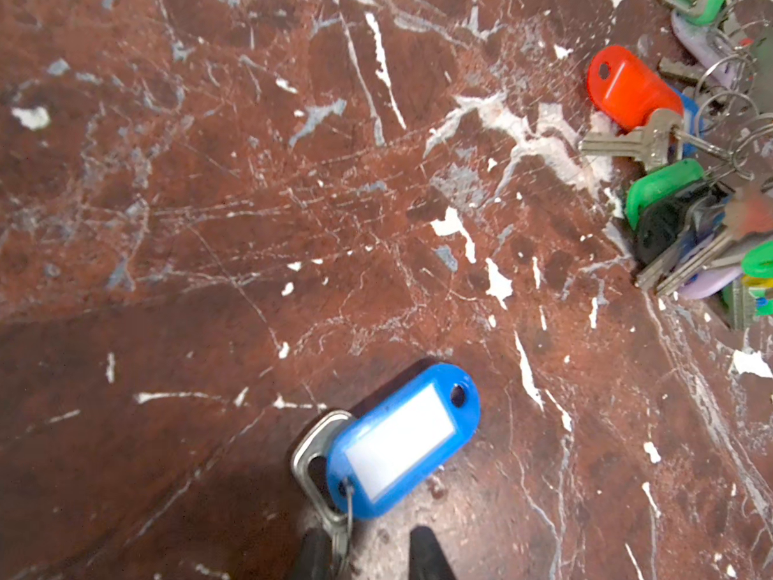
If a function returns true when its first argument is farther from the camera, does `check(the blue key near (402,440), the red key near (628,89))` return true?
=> No.
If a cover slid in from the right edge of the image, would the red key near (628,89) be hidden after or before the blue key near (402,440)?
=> Before.
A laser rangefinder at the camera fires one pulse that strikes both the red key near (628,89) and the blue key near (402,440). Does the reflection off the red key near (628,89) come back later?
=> Yes.
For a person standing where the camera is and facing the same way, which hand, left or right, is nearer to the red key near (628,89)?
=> Right.
